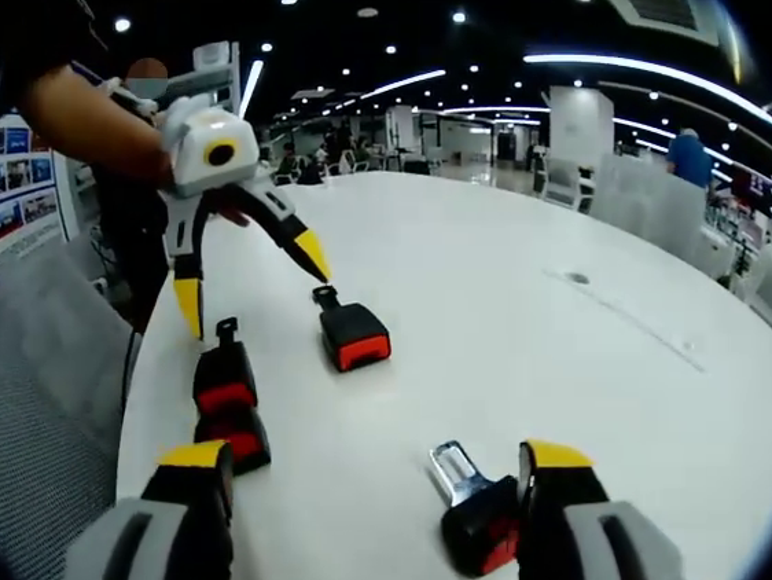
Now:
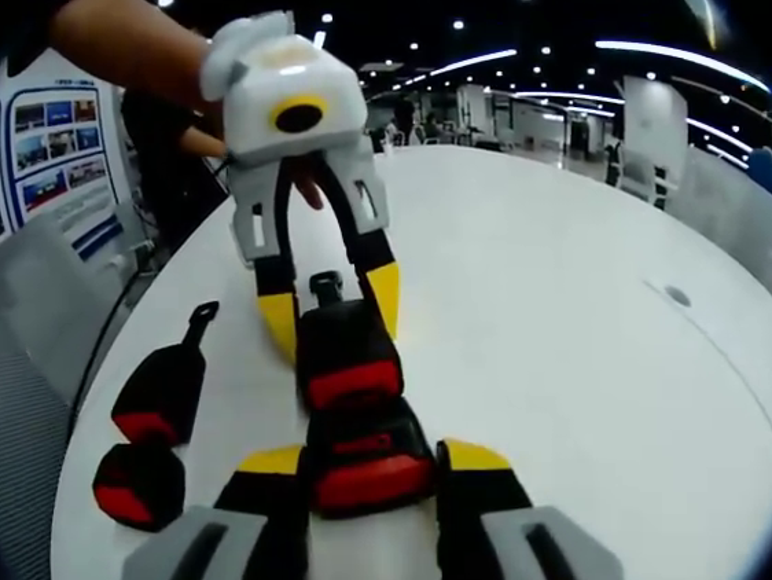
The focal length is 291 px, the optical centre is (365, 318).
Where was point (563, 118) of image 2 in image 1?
[490, 131]
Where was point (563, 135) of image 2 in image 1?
[490, 147]
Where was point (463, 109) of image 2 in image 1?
[391, 130]
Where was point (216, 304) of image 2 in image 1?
[234, 319]
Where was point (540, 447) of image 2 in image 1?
[479, 369]
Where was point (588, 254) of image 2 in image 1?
[503, 259]
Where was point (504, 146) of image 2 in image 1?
[432, 163]
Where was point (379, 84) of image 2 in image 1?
[310, 110]
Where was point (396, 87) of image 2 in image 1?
[326, 112]
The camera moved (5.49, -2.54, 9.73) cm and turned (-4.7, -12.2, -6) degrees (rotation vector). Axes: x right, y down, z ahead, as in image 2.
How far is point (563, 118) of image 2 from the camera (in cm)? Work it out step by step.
Match in image 1: (490, 131)
Lens distortion: too large to triangulate
Depth by eye ≈ 349.7 cm
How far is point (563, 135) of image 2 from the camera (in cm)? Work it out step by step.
Match in image 1: (490, 147)
Lens distortion: too large to triangulate
Depth by eye ≈ 368.8 cm
